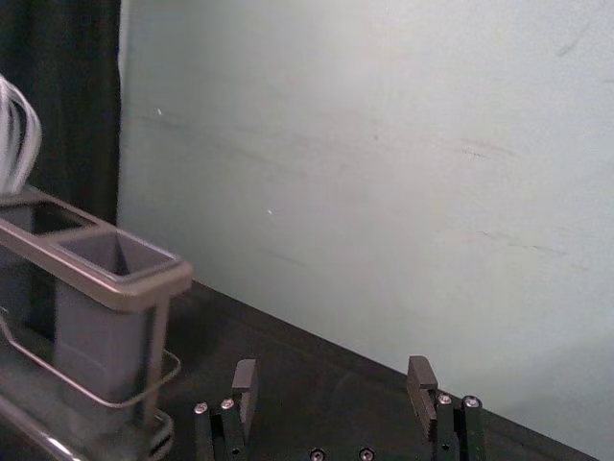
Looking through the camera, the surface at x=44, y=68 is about 78.9 cm away.
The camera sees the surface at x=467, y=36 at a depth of 62.0 cm.
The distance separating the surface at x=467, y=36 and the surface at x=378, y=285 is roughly 47.6 cm.
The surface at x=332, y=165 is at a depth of 75.4 cm.
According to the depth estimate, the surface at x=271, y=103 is 77.1 cm from the camera.
